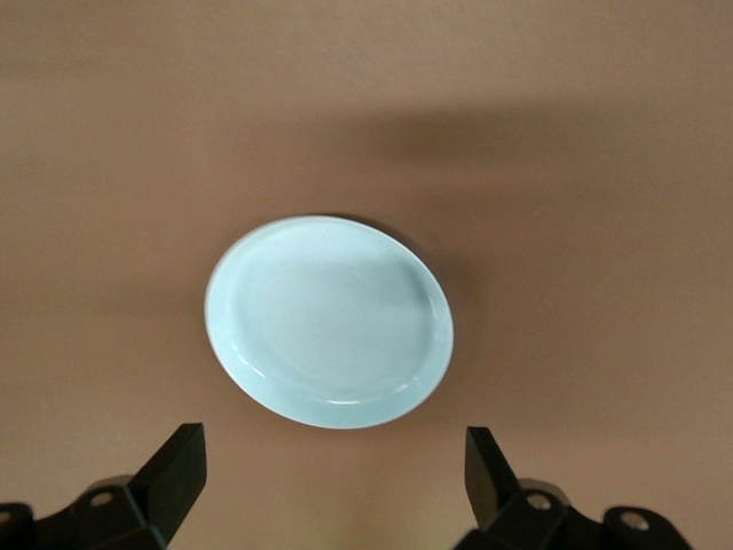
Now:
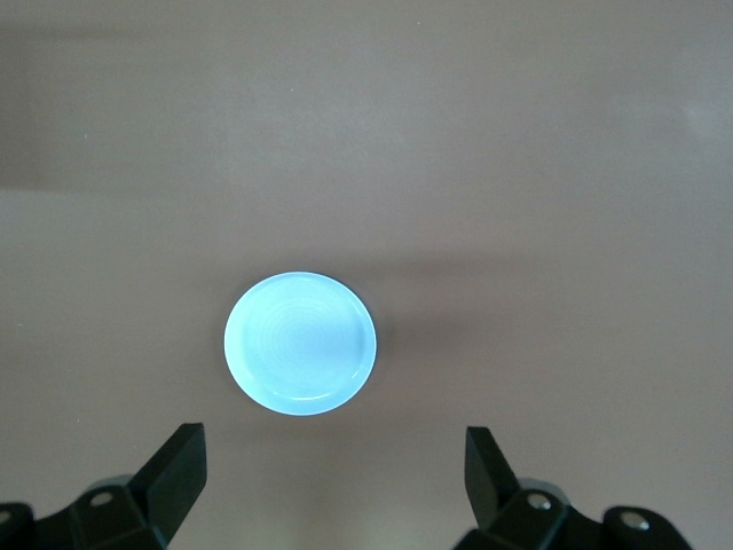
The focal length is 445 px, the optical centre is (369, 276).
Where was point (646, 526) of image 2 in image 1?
on the gripper
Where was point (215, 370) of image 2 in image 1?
[209, 359]
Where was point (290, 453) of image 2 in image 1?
[327, 462]
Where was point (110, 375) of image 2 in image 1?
[71, 360]
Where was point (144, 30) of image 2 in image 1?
out of view
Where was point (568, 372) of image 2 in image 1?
out of view
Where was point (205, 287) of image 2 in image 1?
[171, 239]
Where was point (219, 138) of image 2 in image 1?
out of view
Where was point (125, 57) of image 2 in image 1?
out of view
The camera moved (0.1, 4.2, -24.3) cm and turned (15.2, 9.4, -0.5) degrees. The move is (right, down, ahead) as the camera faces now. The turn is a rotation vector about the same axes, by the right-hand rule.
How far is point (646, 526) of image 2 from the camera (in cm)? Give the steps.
In image 1: it moves with the camera, so can't triangulate
Depth by eye ~ 9.3 cm
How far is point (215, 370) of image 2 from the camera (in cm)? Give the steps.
In image 1: (209, 359)
Lens distortion: small
With the camera's turn undone = (209, 359) rotated by (-15.2, -9.4, 0.5) degrees = (98, 502)
Disparity in y = 502 - 370 = 132 px
Pixels from centre = 502 - 276 = 226 px
Depth = (focal length * move down - pixels from centre * move ahead) / disparity = (445 * 4.2 - 226 * (-24.3)) / 132 = (1869 - (-5491.8)) / 132 = 7360.8 / 132 = 55.8 cm
